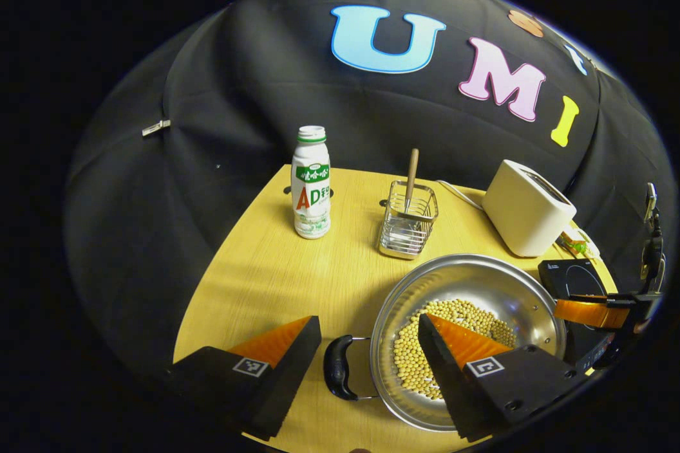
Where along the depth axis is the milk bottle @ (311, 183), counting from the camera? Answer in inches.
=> 10.5 in.
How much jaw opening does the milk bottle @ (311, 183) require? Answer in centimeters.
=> 5.6 cm.
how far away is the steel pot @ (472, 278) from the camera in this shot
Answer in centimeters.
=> 26.4 cm.
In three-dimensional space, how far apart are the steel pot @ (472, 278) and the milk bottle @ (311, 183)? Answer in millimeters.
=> 276 mm.
